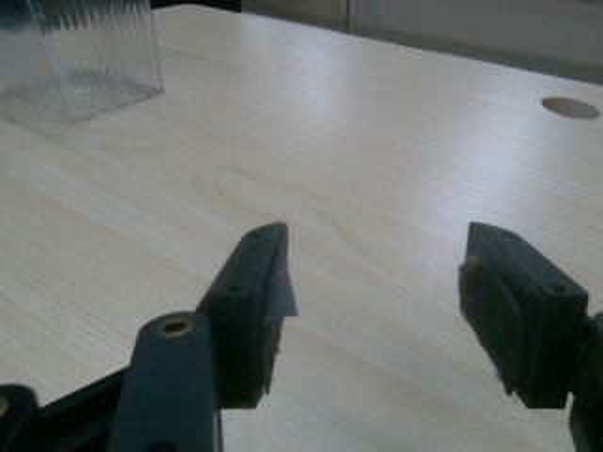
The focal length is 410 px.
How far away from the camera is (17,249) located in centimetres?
20.4

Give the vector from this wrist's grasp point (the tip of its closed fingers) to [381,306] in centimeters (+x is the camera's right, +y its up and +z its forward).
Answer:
(1.6, -2.8, 6.4)

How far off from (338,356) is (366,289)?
37mm

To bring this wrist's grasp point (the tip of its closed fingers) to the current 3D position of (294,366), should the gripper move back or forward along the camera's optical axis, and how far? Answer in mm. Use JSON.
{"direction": "forward", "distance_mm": 43}

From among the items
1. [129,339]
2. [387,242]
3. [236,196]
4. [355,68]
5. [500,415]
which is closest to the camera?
[500,415]

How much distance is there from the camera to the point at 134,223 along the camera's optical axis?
0.718ft

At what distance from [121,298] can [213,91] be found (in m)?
0.23

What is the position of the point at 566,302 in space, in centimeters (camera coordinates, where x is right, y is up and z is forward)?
(4.4, -1.3, 6.3)

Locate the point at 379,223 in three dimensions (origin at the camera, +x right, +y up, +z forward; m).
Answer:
(0.042, 0.002, 0.218)

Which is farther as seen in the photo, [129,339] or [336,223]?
[336,223]

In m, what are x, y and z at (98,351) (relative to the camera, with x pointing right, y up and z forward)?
(-0.075, -0.047, 0.160)

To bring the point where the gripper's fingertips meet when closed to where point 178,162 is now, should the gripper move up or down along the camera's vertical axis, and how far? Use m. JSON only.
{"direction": "up", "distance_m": 0.046}

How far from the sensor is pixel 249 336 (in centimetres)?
7.3

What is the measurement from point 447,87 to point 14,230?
1.143 feet

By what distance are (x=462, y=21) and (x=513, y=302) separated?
1665mm

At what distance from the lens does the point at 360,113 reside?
32.6cm

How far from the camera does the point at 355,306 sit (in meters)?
0.17

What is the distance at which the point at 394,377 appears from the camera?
149mm

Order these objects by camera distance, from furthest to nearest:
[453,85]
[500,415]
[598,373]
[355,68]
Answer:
[355,68] > [453,85] > [500,415] > [598,373]

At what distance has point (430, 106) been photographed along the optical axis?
1.118 ft

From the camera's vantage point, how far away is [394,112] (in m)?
0.33

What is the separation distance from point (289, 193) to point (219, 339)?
0.564 ft

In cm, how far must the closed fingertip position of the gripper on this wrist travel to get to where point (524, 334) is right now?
4.8

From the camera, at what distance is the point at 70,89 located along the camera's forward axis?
11.58 inches

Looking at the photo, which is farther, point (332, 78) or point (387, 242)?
point (332, 78)

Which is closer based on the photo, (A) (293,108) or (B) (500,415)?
(B) (500,415)

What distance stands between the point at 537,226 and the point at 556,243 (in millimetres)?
15
